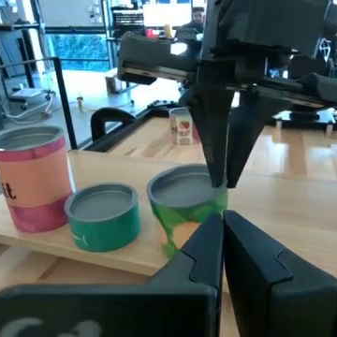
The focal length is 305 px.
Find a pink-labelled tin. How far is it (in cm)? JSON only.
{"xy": [31, 178], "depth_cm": 26.3}
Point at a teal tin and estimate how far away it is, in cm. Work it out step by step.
Position in the image: (106, 217)
Edges: (70, 226), (138, 209)
Size in pixels = sqrt((138 - 70)**2 + (226 - 209)**2) = 70 px
Real size ~ 5.9 cm
Depth = focal length * real size / size in pixels = 305 * 5.9 / 70 = 25.7 cm
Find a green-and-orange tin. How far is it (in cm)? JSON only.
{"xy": [184, 208], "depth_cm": 21.8}
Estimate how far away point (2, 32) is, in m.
3.328
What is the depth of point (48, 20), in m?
3.955
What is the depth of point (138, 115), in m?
0.720
